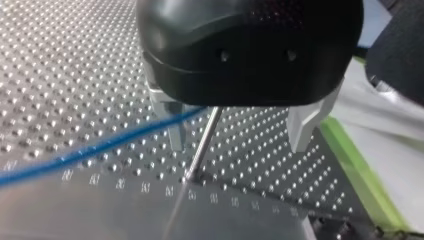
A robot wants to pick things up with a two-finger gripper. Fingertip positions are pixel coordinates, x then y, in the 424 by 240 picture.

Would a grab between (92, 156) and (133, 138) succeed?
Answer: No

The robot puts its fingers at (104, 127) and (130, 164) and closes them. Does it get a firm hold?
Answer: Yes

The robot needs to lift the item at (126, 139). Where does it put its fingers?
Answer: [[107, 131], [122, 164]]

